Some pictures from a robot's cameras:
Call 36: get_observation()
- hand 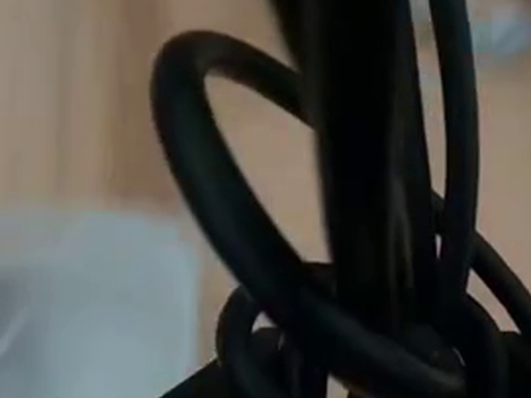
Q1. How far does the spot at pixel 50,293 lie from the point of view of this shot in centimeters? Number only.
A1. 27.4

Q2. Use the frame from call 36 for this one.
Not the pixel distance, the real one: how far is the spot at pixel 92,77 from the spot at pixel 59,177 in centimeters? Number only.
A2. 5.0

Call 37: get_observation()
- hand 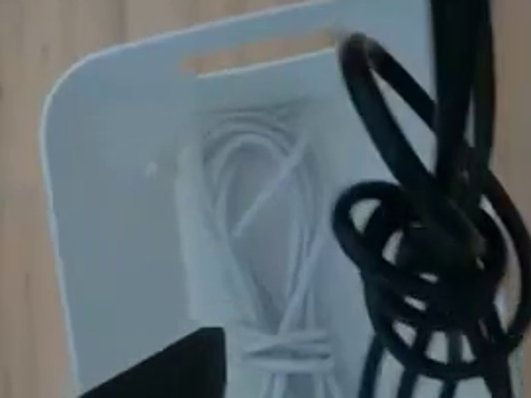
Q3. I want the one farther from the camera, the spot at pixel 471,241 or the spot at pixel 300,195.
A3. spot at pixel 300,195

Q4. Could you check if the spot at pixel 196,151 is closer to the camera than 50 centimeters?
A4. yes

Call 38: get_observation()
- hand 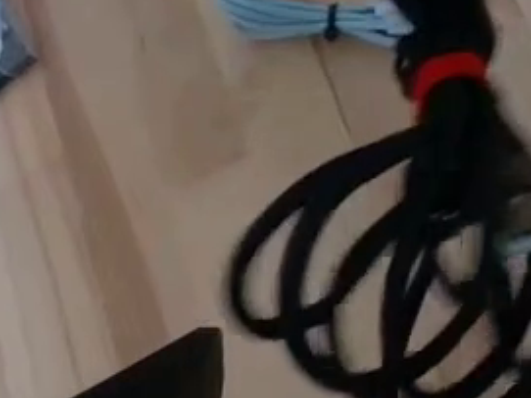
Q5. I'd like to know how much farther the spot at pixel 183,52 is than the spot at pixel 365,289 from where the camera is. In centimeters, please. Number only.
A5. 6.2

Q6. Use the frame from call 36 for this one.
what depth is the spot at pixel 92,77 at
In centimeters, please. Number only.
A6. 30.7

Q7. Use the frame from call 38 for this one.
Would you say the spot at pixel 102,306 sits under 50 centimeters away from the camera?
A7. yes

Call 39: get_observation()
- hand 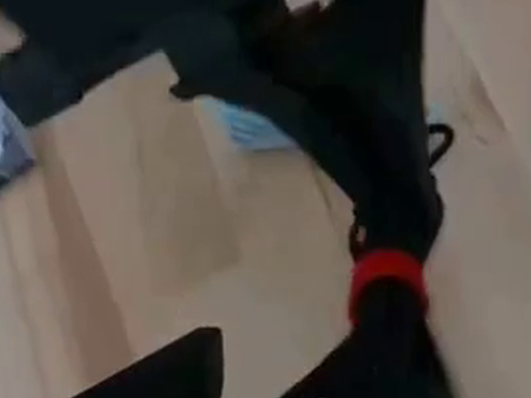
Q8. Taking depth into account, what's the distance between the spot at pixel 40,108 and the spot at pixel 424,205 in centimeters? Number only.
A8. 11.5

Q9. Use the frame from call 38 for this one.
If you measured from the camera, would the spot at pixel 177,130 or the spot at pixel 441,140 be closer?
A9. spot at pixel 441,140

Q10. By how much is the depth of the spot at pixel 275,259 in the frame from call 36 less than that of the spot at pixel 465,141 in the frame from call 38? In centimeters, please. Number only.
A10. 7.0

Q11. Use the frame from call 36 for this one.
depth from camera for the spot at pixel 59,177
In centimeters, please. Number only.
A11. 29.1

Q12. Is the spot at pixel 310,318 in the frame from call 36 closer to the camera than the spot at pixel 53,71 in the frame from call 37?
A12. yes

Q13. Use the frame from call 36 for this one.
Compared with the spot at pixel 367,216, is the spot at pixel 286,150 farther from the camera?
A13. yes

